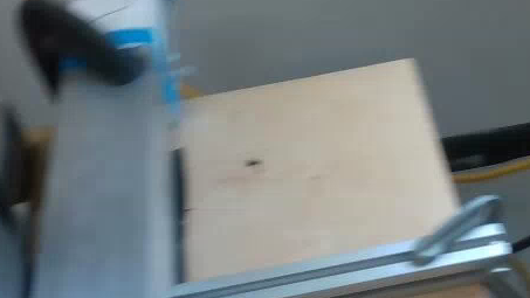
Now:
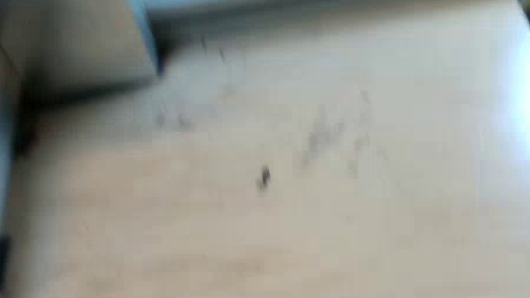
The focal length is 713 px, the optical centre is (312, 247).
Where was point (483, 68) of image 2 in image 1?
out of view
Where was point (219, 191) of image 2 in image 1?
out of view
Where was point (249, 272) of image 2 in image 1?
out of view
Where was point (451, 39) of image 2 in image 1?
out of view
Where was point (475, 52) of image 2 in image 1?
out of view
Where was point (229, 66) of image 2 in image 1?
out of view
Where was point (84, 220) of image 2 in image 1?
out of view
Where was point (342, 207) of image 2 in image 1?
out of view
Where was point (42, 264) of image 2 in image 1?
out of view
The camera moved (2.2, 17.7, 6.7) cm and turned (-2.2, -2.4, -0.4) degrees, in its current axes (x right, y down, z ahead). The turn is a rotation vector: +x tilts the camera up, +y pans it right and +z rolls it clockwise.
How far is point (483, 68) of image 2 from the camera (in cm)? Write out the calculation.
Match in image 1: out of view, so can't triangulate
Depth by eye ~ 40.5 cm
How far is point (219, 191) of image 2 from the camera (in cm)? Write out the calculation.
Match in image 1: out of view, so can't triangulate
Depth by eye ~ 37.7 cm
